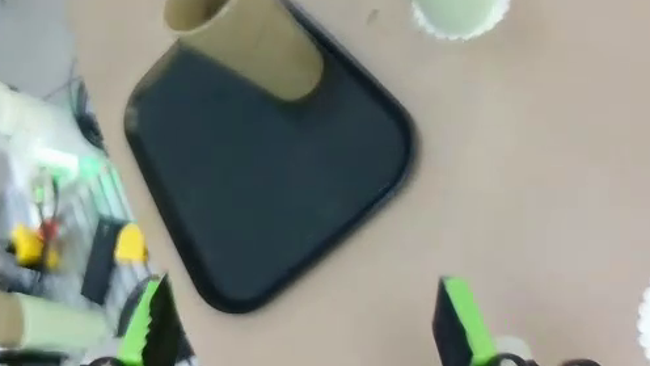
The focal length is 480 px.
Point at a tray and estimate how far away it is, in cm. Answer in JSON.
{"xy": [254, 186], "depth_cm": 46.6}
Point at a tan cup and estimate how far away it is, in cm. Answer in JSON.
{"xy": [254, 33], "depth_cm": 36.7}
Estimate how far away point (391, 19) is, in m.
0.455
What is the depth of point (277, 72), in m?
0.421
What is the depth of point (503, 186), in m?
0.358
